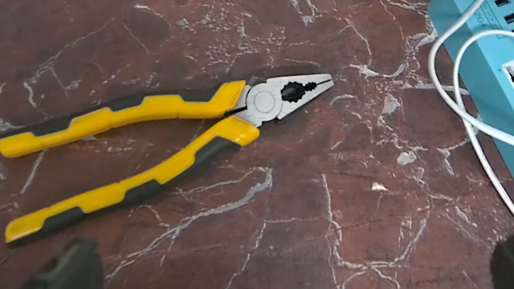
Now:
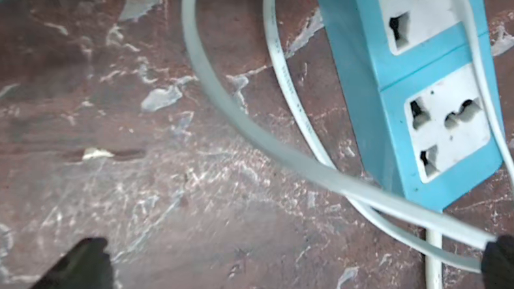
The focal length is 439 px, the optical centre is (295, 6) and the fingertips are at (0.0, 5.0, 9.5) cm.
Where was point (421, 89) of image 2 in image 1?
out of view
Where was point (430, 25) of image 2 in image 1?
out of view
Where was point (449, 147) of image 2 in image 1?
out of view
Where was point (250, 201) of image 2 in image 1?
[467, 237]
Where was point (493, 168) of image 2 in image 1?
out of view
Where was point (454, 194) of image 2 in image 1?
out of view
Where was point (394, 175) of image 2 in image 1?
out of view
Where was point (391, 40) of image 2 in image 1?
out of view
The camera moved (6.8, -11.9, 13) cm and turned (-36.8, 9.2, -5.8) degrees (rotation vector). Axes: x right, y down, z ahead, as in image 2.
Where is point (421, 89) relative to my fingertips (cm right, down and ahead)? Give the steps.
In image 1: out of view, so can't triangulate
Depth by eye: about 15.2 cm
Right of the camera: about 4.4 cm
Down from the camera: about 2.7 cm
From the fingertips = (right, down, depth) - fingertips = (4.4, 2.7, 15.2) - (0.0, 5.0, 9.5) = (4.4, -2.3, 5.7) cm
If I closed now, would that point be between the fingertips? no
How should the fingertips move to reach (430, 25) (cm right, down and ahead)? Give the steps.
In image 1: out of view, so can't triangulate
Depth by eye: about 14.9 cm
Right of the camera = (x - centre x) * depth / focal length = (430 - 295) * 14.9 / 439 = 4.6 cm
Down from the camera = (y - centre y) * depth / focal length = (25 - 6) * 14.9 / 439 = 0.6 cm
From the fingertips = (right, down, depth) - fingertips = (4.6, 0.6, 14.9) - (0.0, 5.0, 9.5) = (4.6, -4.4, 5.4) cm
If I closed now, would that point be between the fingertips? no
